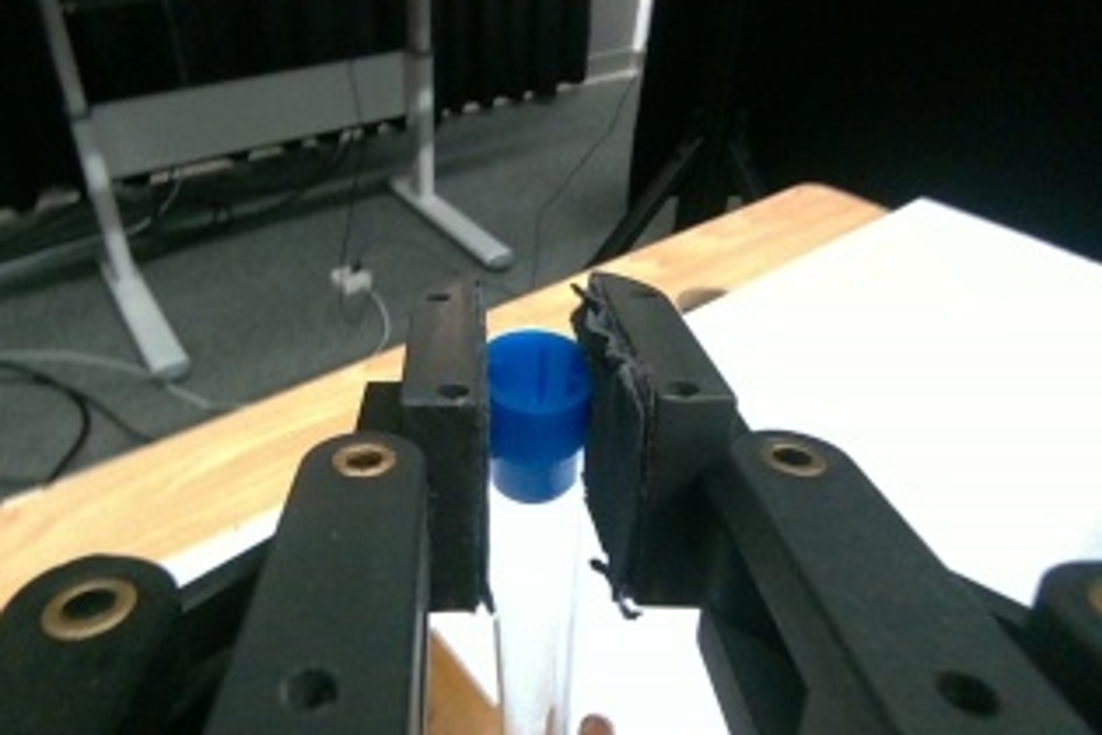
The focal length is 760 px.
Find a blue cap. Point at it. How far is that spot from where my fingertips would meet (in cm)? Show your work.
Where the fingertips would meet: at (526, 366), depth ≈ 11.4 cm
Blue cap: at (537, 358), depth ≈ 9.2 cm
Ahead = object depth − fingertip depth = 9.2 − 11.4 = -2.2 cm
Right of the fingertips ≈ -0.1 cm
Down from the fingertips ≈ -0.2 cm
Distance = √(ahead² + right² + down²) = √((-2.2)² + (-0.1)² + (-0.2)²) = 2.2 cm
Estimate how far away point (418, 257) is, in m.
1.76
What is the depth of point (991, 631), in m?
0.05
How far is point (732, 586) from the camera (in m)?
0.07
